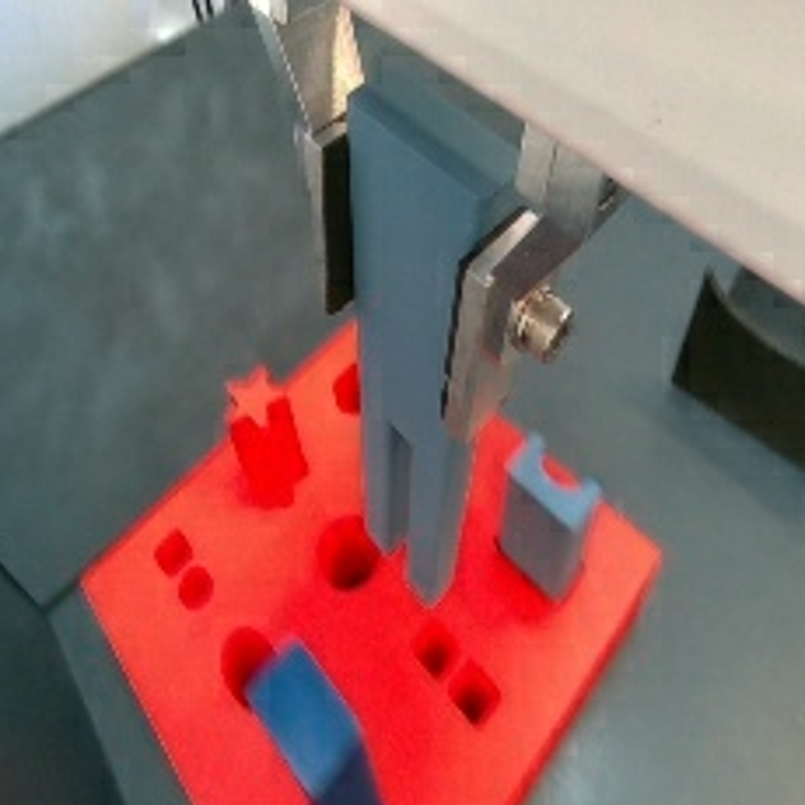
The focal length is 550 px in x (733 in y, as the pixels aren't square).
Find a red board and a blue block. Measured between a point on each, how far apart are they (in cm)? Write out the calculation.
Red board: pixel (460, 705), depth ~ 28.4 cm
Blue block: pixel (302, 712), depth ~ 16.2 cm
Difference in the image plane ~ 7.8 cm
Depth difference = 28.4 - 16.2 = 12.2 cm
Total distance = sqrt(difference in the image plane**2 + depth difference**2) = sqrt(7.8**2 + 12.2**2) = 14.5 cm
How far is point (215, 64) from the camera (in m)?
0.415
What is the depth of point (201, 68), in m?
0.411
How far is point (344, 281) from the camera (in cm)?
15.2
